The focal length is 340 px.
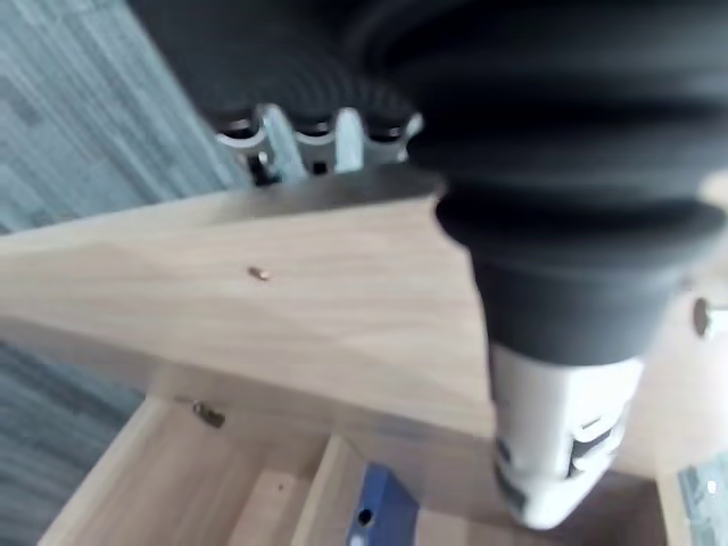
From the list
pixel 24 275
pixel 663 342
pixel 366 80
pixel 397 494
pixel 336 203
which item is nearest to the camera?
pixel 366 80

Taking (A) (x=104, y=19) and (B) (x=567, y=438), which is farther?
(A) (x=104, y=19)

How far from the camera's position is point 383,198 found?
87mm

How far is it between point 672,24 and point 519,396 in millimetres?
62

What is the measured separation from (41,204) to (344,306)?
701 mm

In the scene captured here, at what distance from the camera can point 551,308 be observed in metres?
0.057

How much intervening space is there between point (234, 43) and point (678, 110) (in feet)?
0.223

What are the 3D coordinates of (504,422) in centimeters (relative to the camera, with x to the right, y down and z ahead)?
(3.0, 3.3, 7.9)

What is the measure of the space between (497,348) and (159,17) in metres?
0.088

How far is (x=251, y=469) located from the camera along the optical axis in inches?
31.13

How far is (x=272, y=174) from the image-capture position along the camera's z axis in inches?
4.89

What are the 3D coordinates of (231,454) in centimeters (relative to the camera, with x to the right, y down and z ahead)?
(-30.1, 37.1, 73.4)

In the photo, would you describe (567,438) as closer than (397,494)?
Yes

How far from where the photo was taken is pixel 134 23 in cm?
71.5

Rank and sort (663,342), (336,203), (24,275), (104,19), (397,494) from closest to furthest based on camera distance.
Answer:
(336,203) < (663,342) < (24,275) < (397,494) < (104,19)

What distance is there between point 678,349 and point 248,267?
0.611 ft

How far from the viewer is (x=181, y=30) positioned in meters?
0.062

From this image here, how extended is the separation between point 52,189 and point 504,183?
78.1 centimetres

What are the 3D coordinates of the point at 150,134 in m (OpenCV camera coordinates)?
(-0.472, -0.309, 0.736)

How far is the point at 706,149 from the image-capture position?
4.0 cm

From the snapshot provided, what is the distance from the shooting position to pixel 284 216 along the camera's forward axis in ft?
0.315

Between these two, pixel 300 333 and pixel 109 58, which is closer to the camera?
pixel 300 333

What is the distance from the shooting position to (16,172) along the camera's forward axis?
0.537 metres
